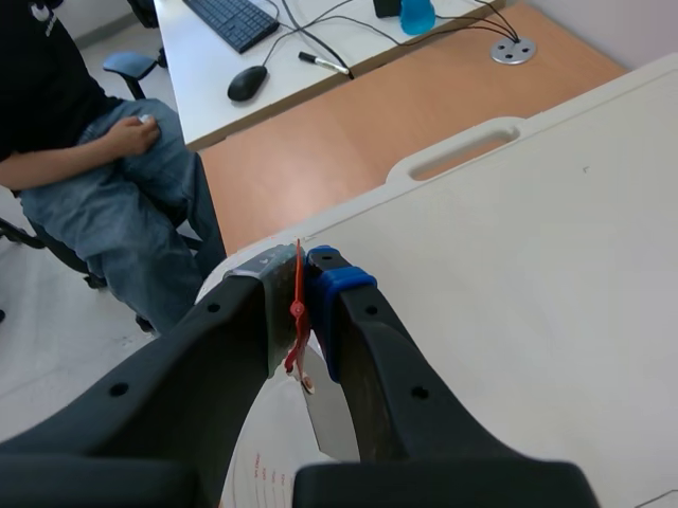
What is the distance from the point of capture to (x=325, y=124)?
756 mm

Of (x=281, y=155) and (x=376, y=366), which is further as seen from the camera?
(x=281, y=155)

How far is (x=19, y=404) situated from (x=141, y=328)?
48.0 centimetres

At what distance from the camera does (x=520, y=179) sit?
13.32 inches

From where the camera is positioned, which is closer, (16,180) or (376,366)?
(376,366)

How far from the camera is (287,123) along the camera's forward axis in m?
0.783

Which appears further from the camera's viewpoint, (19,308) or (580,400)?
(19,308)

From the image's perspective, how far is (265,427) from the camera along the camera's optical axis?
0.708ft

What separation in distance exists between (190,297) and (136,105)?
0.560 m

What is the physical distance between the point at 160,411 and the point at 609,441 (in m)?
0.266

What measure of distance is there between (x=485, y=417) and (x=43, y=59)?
1.202 meters

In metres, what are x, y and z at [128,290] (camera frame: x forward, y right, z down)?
(1.083, -0.568, 0.102)

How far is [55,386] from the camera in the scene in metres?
1.417

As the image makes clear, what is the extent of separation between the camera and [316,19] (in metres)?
0.918

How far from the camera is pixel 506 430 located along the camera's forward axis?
0.831ft

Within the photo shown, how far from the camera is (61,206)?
40.59 inches

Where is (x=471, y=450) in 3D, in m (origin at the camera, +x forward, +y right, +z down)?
(0.057, 0.017, 0.027)
